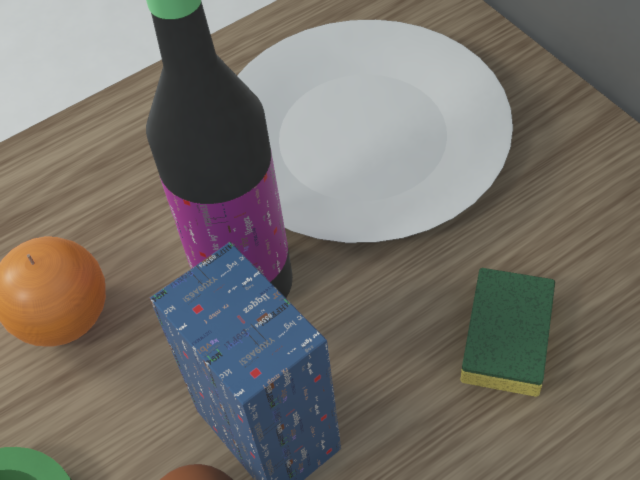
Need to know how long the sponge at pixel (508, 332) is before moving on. 8.9cm
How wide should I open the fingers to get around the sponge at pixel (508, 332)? 5.6cm
